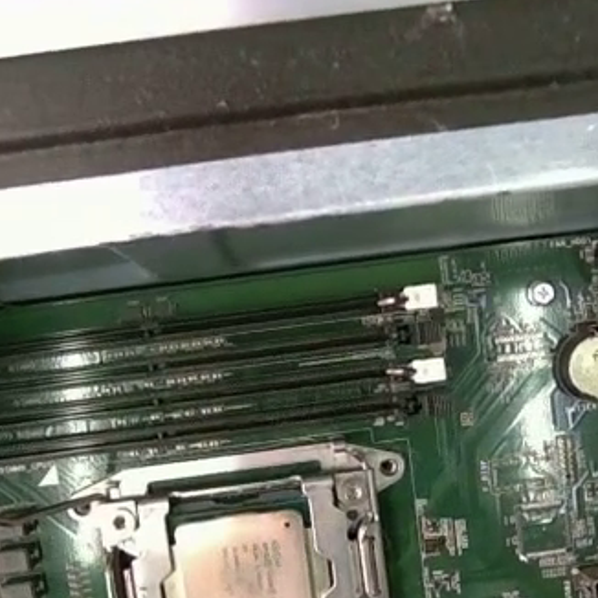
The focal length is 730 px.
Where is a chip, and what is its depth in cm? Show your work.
Position in the image: (243, 567)
Opposite edges: (169, 595), (310, 576)
Size in pixels = √((310 − 169)² + (595 − 576)²) = 142 px
Real size ≈ 4.3 cm
Depth = focal length × real size ÷ size in pixels = 730 × 4.3 ÷ 142 = 22.1 cm
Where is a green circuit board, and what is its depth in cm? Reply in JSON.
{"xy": [536, 485], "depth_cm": 22.5}
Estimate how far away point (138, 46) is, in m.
0.068
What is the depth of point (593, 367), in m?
0.218
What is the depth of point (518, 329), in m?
0.223
